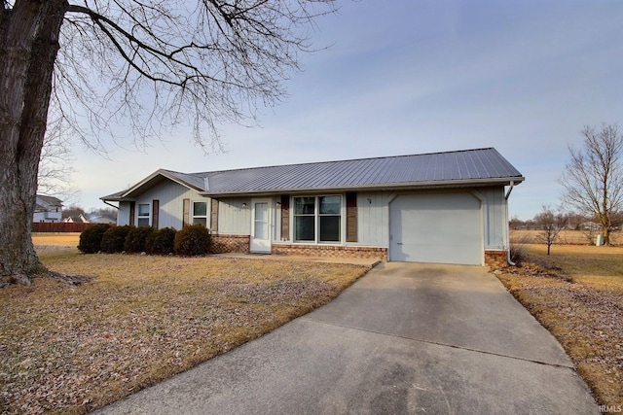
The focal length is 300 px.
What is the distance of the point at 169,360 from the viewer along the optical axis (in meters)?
2.82

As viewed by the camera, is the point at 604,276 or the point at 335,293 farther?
the point at 604,276

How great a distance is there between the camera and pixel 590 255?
46.6ft

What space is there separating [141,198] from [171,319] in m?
12.2

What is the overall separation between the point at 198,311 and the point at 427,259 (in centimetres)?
710

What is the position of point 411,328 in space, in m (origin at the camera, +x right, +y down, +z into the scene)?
(1.28, 1.55, 3.84)

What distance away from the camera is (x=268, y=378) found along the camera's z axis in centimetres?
257

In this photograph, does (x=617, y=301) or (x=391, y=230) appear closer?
(x=617, y=301)

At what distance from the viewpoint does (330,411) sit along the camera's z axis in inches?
83.0

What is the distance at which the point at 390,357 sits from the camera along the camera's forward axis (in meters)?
3.00

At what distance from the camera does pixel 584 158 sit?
22984mm

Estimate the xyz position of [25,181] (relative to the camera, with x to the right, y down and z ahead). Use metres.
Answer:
(-5.36, -0.49, 5.61)

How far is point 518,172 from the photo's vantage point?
7.89 meters

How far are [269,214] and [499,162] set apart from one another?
26.2ft

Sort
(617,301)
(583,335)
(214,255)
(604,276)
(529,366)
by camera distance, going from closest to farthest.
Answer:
1. (529,366)
2. (583,335)
3. (617,301)
4. (604,276)
5. (214,255)

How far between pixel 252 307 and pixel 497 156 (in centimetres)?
979

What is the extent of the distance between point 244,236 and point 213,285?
5.85 metres

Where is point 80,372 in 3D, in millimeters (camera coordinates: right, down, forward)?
(-1977, 1415, 2557)

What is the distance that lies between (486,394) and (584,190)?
2902 cm

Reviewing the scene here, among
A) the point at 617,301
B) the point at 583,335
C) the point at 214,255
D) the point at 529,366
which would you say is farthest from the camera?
the point at 214,255

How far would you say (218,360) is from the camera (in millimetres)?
2902

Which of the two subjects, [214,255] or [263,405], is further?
[214,255]

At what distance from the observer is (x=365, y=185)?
31.2 ft
